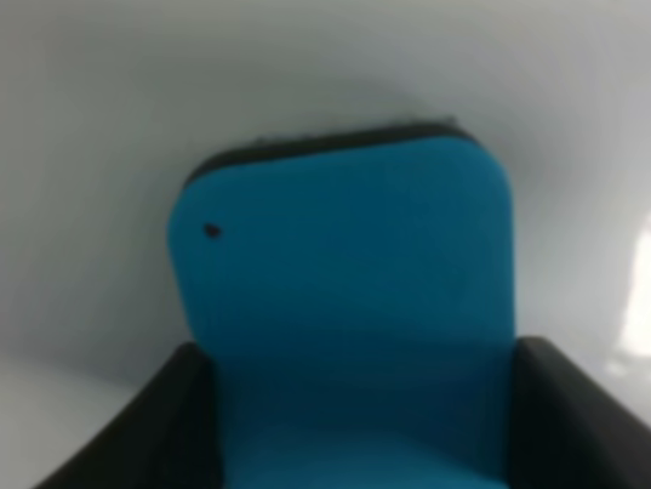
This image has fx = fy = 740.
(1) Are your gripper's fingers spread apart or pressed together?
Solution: They are spread apart, with an object between them.
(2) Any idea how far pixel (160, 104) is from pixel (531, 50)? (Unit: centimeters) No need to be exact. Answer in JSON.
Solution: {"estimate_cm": 6}
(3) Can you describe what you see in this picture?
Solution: A blurry close-up shows a flat-looking blue object with rounded corners and a small dark spot near one corner, between two dark gripper fingers against a pale grey surface.
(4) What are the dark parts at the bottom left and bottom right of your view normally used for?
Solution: They are gripper fingers, used for grasping and holding objects.
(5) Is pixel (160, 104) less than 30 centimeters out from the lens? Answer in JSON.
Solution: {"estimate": true}
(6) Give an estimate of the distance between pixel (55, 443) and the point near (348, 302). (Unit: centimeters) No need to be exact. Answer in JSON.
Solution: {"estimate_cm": 6}
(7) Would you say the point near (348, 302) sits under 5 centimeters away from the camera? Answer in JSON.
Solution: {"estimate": false}
